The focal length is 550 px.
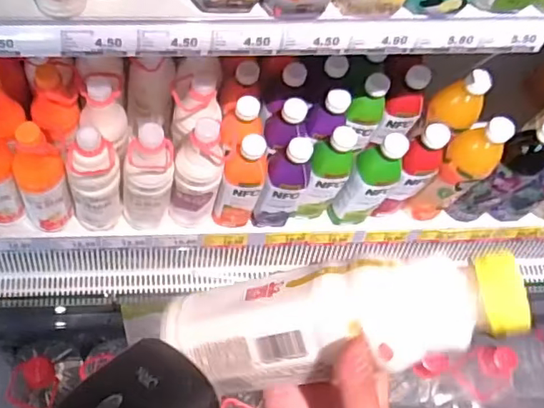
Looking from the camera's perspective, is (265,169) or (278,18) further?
(265,169)

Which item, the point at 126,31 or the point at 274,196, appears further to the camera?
the point at 274,196

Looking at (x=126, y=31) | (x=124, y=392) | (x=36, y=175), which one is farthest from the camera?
(x=36, y=175)

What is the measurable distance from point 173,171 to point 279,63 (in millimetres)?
301

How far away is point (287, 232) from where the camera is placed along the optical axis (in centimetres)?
118.3

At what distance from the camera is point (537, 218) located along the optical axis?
129.6cm

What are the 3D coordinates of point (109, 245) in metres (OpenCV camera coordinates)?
(-0.337, 0.086, 1.092)

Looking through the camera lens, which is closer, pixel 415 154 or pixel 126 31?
pixel 126 31

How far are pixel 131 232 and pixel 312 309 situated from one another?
853 mm

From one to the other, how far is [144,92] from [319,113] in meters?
0.34

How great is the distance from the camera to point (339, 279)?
1.010 feet

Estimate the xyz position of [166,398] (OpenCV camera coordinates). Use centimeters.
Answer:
(-5.1, 9.5, 25.6)

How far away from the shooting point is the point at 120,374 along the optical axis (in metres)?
0.26

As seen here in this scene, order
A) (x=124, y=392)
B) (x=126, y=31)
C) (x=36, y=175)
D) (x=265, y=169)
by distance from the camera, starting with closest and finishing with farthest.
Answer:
(x=124, y=392) < (x=126, y=31) < (x=36, y=175) < (x=265, y=169)

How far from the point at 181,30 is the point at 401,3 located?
0.30 meters

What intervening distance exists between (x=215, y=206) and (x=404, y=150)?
35.2 centimetres

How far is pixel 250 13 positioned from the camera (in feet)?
2.60

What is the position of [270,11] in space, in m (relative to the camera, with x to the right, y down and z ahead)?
(-0.009, -0.262, 0.789)

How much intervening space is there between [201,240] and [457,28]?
576mm

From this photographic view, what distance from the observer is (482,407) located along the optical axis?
3.995 ft

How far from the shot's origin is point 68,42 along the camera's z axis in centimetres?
72.2

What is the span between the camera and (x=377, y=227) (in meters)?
1.21

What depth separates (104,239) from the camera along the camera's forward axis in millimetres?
1078
